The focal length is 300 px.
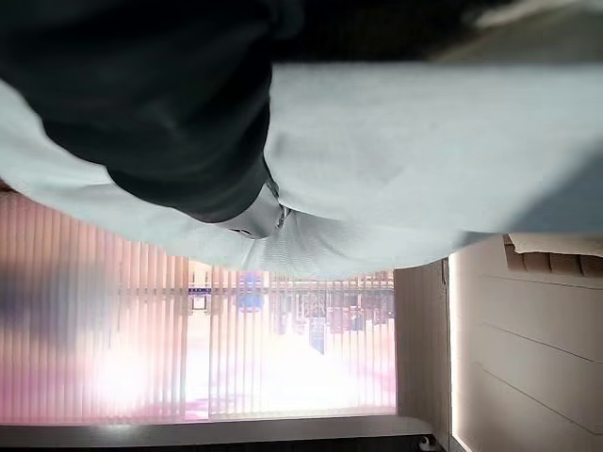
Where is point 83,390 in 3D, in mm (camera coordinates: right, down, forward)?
(-1148, 844, 1678)

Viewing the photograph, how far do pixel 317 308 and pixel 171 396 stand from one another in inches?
38.77

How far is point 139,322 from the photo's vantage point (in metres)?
1.70

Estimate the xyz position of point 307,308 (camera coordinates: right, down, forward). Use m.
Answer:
(0.124, 0.411, 1.798)

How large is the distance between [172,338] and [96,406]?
0.56 meters

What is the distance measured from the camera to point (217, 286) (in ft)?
5.71

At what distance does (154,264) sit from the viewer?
67.13 inches

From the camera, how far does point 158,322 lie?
1711 mm

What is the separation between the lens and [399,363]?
71.83 inches

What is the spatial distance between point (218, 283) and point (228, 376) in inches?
21.45

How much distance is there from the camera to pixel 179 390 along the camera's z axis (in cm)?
172.4

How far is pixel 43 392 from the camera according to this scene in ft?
5.44

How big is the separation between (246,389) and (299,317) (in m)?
0.52

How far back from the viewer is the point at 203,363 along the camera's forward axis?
1.74 metres

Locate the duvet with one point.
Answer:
[405, 160]
